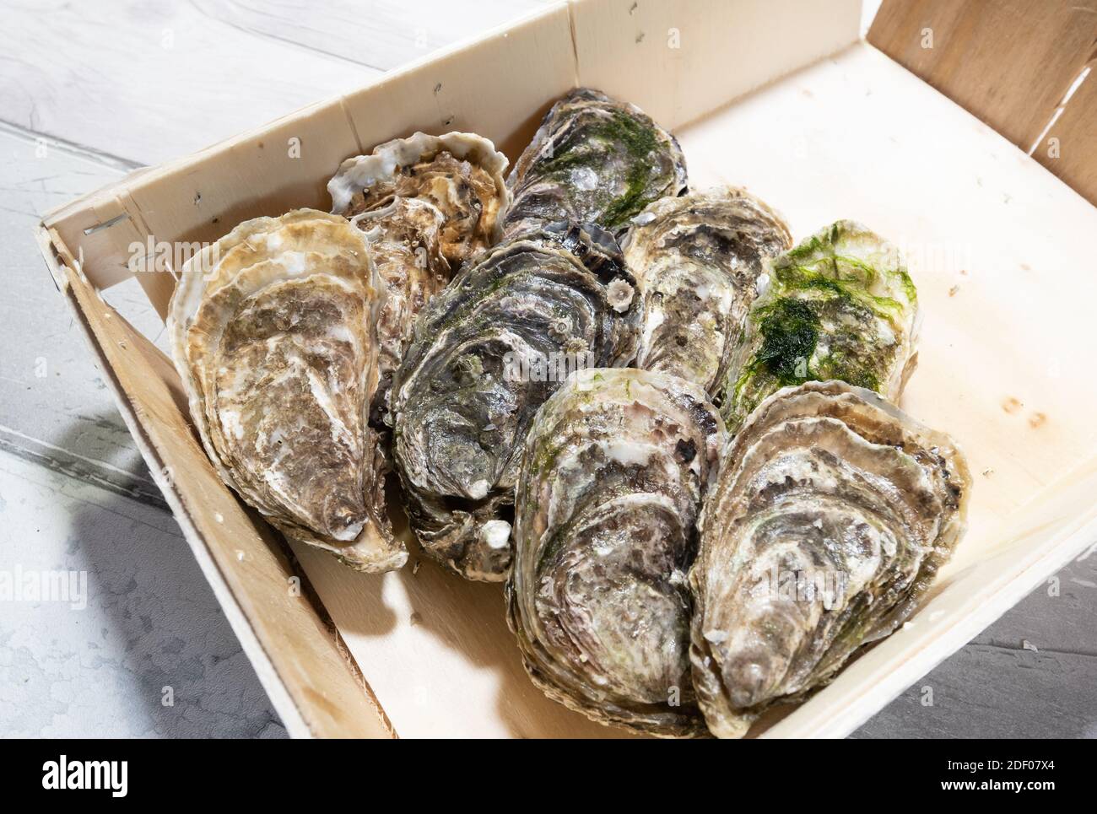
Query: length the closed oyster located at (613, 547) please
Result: 93 millimeters
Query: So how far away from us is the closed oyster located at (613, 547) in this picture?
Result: 295 millimeters
